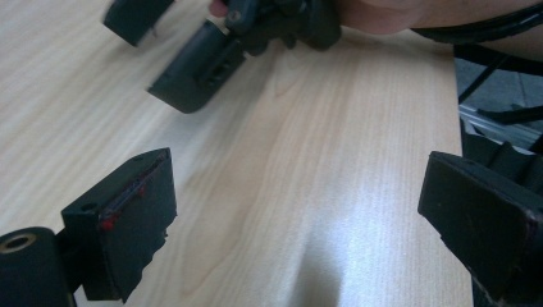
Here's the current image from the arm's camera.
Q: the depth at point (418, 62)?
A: Looks like 234 mm.
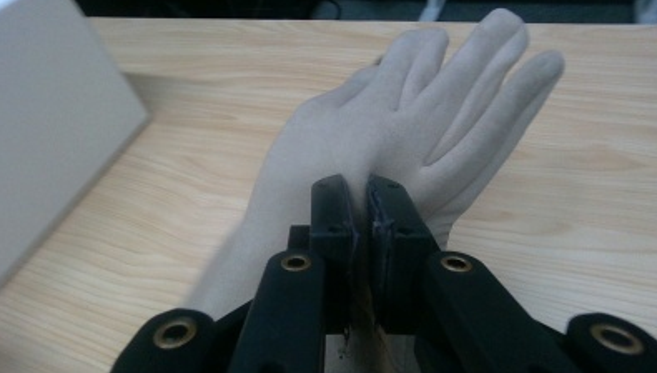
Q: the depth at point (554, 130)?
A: Looks like 288 mm.
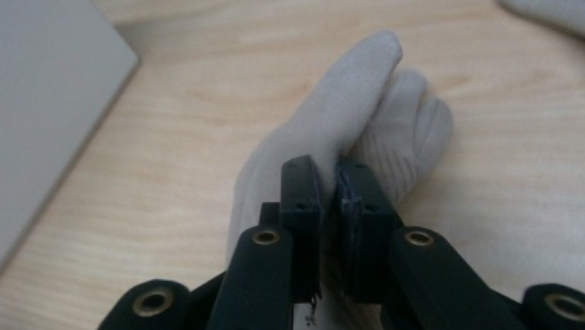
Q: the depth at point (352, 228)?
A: Looks like 77 mm.
